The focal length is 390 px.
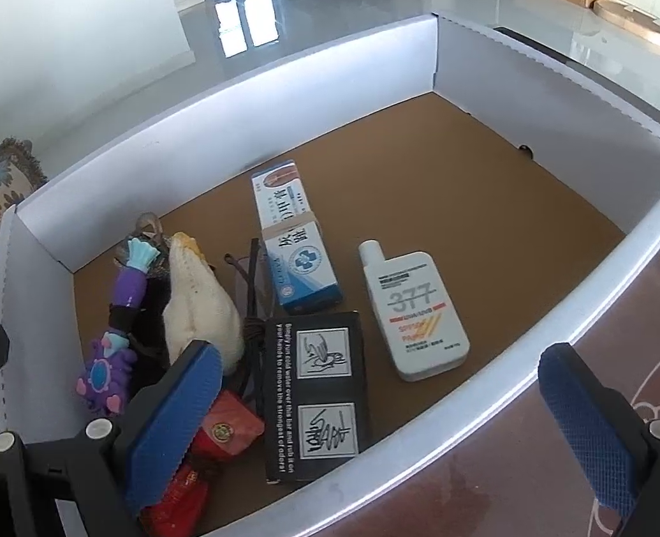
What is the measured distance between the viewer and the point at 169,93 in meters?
1.850

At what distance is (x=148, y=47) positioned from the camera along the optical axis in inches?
71.36

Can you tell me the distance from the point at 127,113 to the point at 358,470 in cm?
220.5

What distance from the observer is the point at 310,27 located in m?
2.003

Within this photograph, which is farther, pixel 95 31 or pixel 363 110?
pixel 95 31

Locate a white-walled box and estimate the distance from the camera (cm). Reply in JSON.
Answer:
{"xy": [594, 287], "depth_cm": 15.2}

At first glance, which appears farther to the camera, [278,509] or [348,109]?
[348,109]

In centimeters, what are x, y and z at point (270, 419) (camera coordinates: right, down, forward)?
(-3.5, 8.6, 21.0)

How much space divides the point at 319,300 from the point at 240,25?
2.627 meters

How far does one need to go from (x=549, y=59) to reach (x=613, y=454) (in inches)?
13.71

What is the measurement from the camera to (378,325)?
27.3 centimetres

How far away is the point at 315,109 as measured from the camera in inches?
14.60

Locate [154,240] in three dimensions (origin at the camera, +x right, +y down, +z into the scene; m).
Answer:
(-0.133, -0.019, 0.275)

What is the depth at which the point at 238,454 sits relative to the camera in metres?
0.211

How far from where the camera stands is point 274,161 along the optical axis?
0.387m

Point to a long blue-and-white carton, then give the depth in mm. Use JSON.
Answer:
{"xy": [294, 242], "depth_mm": 283}

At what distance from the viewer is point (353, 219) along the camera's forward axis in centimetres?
33.5

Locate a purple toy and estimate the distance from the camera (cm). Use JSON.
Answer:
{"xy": [116, 351], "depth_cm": 23.3}

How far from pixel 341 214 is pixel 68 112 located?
228.0cm

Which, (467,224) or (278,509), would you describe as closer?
(278,509)
